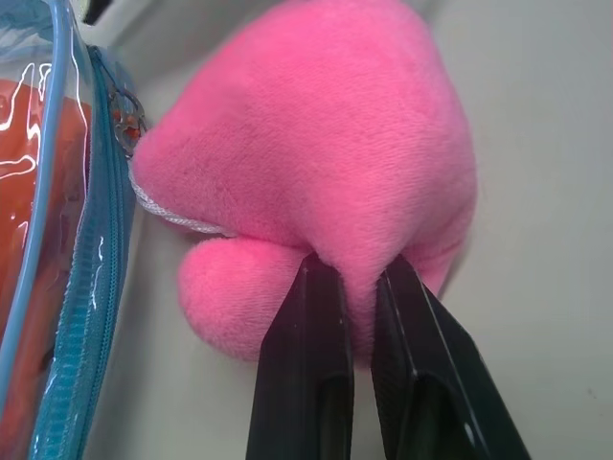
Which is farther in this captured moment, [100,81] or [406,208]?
[100,81]

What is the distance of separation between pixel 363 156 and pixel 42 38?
0.130 m

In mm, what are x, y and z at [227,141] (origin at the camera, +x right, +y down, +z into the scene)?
(-19, -21, 89)

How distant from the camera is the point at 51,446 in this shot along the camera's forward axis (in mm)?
107

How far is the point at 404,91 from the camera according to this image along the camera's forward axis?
0.076 m

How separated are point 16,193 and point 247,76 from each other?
0.079 meters

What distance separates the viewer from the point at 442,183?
0.258 feet

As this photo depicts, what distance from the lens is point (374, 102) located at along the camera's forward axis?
75mm

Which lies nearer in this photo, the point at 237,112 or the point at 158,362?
the point at 237,112

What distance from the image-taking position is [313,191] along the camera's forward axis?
0.080 meters

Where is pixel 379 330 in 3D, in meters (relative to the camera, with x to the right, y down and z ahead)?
(0.014, 0.018, 0.070)

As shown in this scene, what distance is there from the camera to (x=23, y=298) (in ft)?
0.324

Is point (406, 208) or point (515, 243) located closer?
point (406, 208)

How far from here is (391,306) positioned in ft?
0.217

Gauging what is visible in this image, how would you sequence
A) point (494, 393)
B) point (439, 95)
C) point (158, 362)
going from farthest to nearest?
1. point (158, 362)
2. point (439, 95)
3. point (494, 393)

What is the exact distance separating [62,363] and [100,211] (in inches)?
1.81

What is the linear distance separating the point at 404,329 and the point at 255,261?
45 mm

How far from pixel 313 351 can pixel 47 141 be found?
0.100 metres

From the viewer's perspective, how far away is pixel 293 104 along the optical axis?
7.9 cm

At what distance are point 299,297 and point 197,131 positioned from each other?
51 mm

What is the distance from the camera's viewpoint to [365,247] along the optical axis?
0.237ft

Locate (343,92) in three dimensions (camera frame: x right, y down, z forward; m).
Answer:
(0.007, -0.028, 0.077)

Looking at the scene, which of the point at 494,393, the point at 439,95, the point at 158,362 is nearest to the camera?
the point at 494,393
